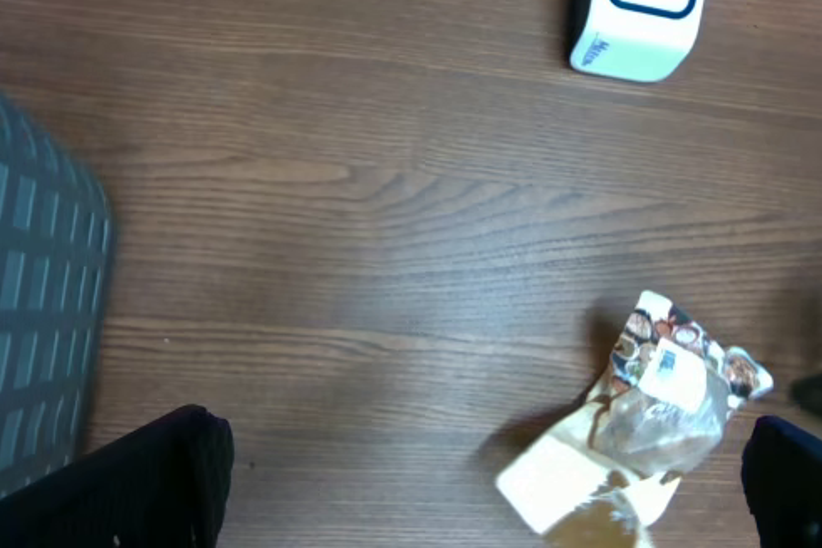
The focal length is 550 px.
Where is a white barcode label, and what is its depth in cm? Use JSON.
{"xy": [673, 374], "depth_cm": 38.5}
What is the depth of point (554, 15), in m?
0.468
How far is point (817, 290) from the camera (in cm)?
47.8
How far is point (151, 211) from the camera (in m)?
0.388
